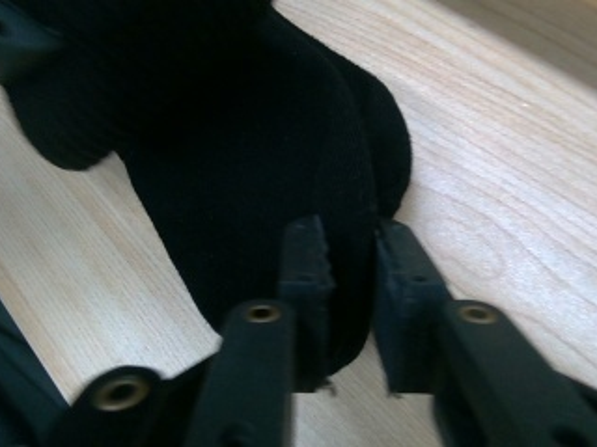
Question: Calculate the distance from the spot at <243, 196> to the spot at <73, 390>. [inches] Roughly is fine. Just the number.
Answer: 4

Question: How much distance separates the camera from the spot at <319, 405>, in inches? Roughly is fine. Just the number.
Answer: 5

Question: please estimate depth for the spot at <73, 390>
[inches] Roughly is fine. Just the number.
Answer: 6

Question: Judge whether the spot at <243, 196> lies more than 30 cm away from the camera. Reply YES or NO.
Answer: NO

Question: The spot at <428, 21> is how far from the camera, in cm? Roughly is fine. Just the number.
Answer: 13

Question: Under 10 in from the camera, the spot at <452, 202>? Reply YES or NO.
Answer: YES

